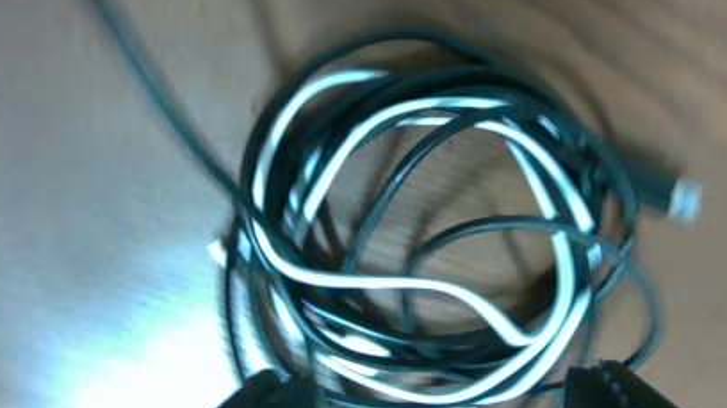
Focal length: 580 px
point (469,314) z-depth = 21.9 centimetres.
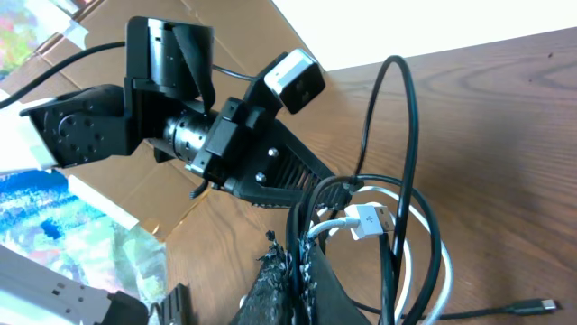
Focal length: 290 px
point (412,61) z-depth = 65.8 centimetres.
